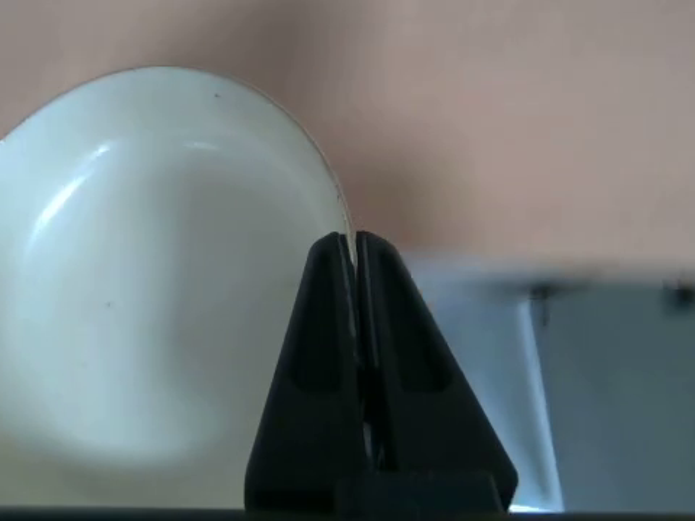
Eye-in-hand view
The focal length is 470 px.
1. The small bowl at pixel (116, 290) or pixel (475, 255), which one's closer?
That's the small bowl at pixel (116, 290).
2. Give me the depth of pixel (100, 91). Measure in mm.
Somewhere near 143 millimeters.
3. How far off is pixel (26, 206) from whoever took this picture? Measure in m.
Pixel (26, 206) sits about 0.151 meters away.
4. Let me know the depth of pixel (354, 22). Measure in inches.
The camera is 9.6 inches from pixel (354, 22).
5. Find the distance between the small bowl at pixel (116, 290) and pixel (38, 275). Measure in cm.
My estimate is 2.8 centimeters.
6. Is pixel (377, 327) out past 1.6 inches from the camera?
yes
